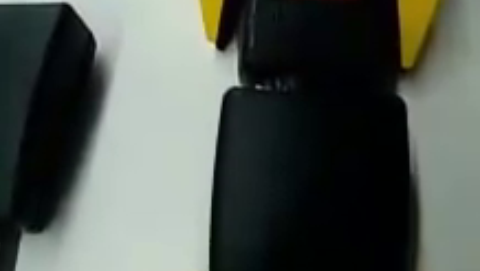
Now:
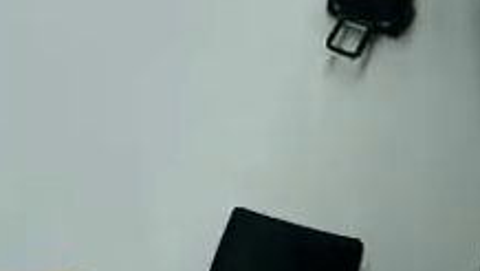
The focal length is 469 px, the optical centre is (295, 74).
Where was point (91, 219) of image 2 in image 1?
out of view
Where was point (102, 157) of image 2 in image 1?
out of view
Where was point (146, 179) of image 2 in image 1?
out of view
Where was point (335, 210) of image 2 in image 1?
out of view
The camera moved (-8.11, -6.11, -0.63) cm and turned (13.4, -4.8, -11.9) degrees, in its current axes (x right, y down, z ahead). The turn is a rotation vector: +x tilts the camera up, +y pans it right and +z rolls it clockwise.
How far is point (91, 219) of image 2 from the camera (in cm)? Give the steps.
Same point in image 1: out of view, so can't triangulate
Depth ~ 18.0 cm
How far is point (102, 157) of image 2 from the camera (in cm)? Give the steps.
Same point in image 1: out of view, so can't triangulate
Depth ~ 20.3 cm
